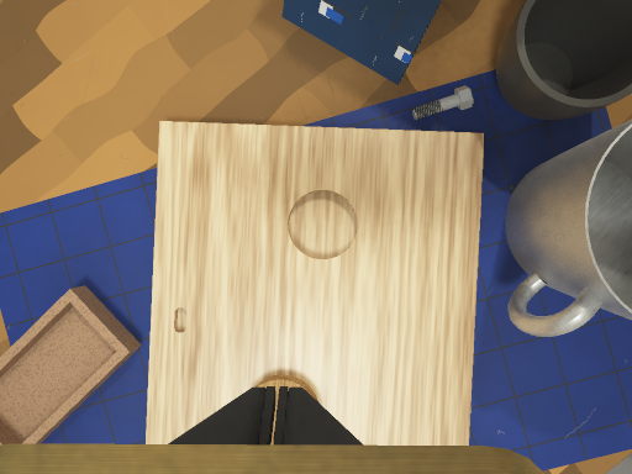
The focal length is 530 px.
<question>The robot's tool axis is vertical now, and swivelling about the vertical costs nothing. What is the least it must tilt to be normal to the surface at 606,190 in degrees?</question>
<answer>0</answer>
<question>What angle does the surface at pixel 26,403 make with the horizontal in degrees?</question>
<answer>0</answer>
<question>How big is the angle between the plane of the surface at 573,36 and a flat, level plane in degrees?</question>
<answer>73</answer>
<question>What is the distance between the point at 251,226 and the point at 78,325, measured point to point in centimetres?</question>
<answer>13</answer>
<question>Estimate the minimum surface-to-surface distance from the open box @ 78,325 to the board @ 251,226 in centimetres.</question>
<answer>1</answer>
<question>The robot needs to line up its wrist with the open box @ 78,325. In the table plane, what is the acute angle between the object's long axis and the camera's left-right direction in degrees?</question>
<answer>44</answer>
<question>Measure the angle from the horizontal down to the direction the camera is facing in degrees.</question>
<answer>87</answer>
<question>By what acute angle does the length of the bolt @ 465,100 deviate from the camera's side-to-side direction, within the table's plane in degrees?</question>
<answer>18</answer>
